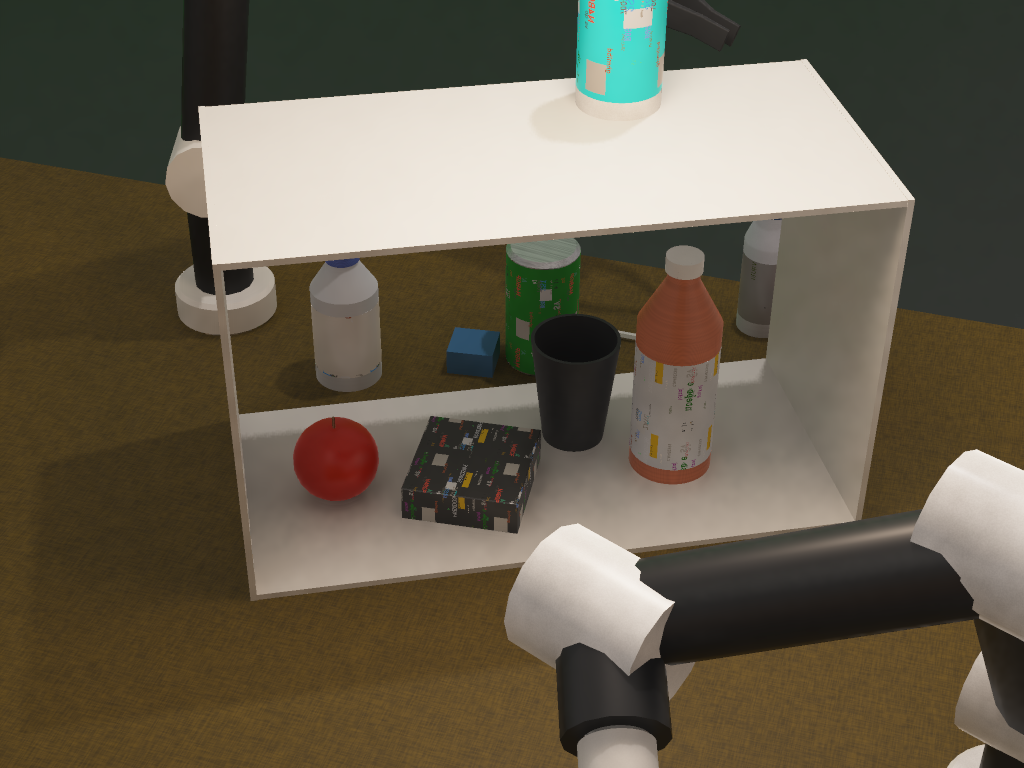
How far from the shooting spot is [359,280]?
145.6 cm

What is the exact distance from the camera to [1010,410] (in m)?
1.490

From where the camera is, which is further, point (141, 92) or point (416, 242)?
point (141, 92)

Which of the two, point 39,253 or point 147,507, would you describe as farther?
point 39,253

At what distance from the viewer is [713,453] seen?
1.429 m

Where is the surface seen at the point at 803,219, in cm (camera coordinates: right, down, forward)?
(24.3, -13.7, 140.4)

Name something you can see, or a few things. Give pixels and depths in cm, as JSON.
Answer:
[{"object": "cup", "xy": [574, 384], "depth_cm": 137.8}]

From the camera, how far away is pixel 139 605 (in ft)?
4.202

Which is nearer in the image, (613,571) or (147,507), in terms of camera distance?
(613,571)

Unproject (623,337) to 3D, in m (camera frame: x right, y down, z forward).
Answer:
(0.104, -0.043, 1.572)

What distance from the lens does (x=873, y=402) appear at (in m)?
1.291

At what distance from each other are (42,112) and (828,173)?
8.062ft

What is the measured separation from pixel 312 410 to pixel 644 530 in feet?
1.058

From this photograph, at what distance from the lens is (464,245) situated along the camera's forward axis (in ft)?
3.732

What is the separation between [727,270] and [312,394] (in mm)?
1499

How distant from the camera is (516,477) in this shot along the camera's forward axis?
135.1cm

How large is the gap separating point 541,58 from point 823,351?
228.2 cm

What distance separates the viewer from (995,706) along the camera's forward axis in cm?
102.1
